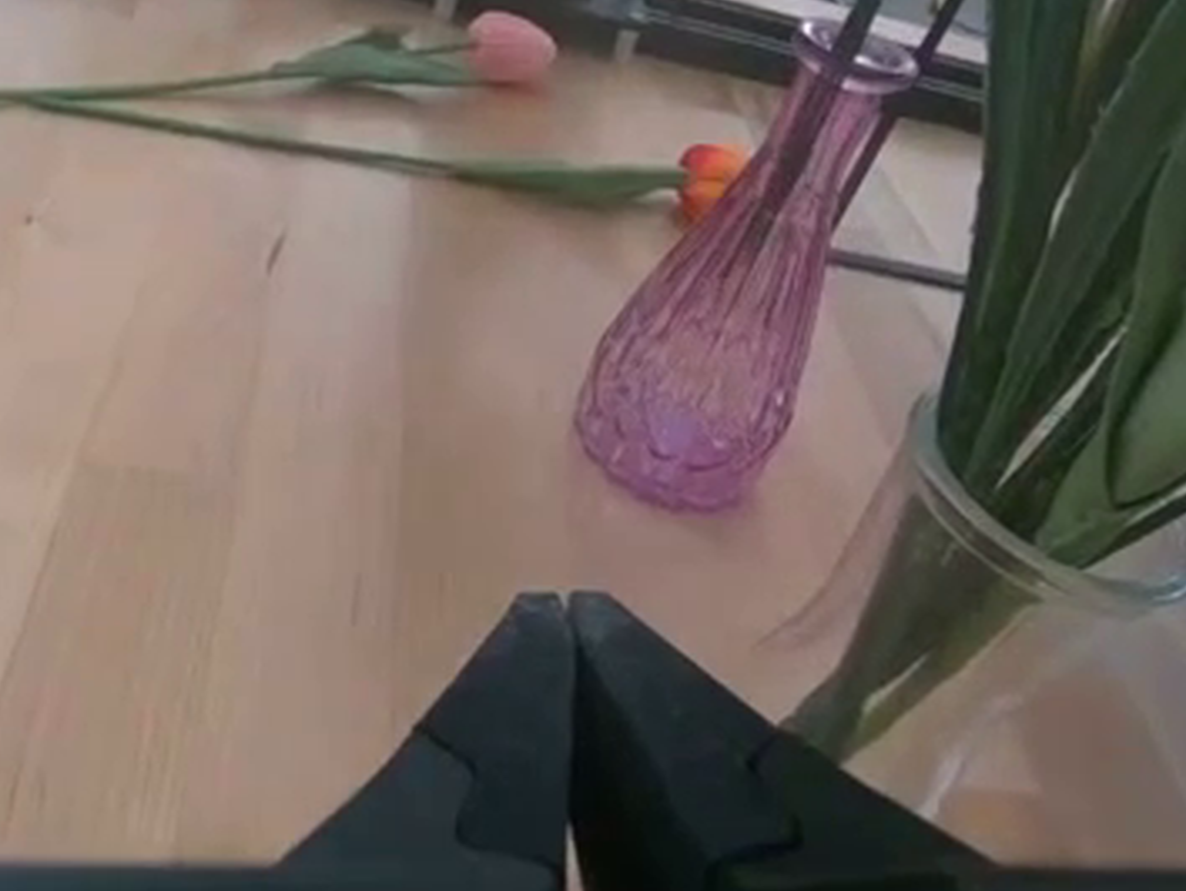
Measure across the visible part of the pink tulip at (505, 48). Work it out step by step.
Real span ≈ 4.2 cm
Endpoints: (470, 48), (554, 48)
Span in the image = 554 - 470 = 84 px
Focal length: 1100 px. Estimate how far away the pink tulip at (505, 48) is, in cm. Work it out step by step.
Distance = focal length · real span / span in the image = 1100 · 4.2 / 84 = 55.0 cm
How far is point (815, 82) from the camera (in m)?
0.286
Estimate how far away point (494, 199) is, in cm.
46.8
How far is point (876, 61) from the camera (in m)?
0.278
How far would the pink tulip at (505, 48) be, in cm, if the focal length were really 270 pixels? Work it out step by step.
Distance = focal length · real span / span in the image = 270 · 4.2 / 84 = 13.5 cm
